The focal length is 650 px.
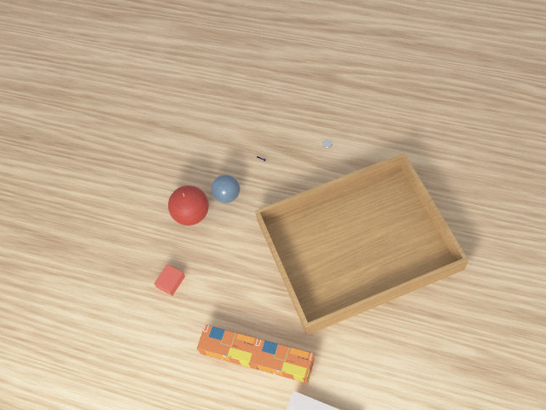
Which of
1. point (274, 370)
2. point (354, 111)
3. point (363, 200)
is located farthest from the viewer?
point (354, 111)

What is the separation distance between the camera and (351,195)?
127.5 cm

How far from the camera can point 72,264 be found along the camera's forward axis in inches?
49.74

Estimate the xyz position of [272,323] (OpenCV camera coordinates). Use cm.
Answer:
(-0.1, 21.3, 117.0)

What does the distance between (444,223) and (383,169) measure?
16.8cm

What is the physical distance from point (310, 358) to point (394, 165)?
0.42 m

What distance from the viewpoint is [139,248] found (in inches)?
49.84

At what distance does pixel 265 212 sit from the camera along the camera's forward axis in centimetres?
123.8

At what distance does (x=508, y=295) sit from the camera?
1153mm

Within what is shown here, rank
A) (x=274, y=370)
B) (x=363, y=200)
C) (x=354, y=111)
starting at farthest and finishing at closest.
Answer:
1. (x=354, y=111)
2. (x=363, y=200)
3. (x=274, y=370)

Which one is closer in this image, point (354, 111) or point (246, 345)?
point (246, 345)

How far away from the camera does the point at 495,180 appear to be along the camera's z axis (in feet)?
4.15

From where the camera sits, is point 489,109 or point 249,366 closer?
point 249,366

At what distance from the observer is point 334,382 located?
1110 millimetres

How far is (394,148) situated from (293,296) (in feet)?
1.28

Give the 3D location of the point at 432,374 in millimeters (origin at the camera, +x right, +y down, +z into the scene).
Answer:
(272, 288, 1100)

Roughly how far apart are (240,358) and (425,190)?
1.514 ft

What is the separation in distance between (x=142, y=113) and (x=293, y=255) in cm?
48.0

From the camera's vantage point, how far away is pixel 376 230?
123.4 cm

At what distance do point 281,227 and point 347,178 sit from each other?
0.16 m

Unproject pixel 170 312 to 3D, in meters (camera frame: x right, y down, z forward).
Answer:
(-0.189, 0.197, 1.198)

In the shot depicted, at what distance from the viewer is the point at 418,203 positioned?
4.110ft

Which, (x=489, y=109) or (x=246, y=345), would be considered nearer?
(x=246, y=345)
